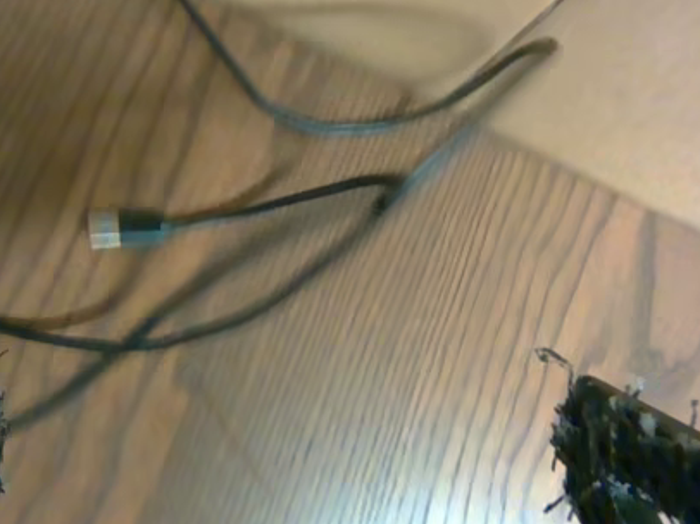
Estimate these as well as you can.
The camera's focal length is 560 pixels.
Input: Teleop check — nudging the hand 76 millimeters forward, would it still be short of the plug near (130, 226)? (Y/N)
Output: Y
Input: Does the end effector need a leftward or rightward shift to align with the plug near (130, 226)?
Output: left
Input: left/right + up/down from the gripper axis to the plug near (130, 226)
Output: left by 65 millimeters, down by 30 millimeters
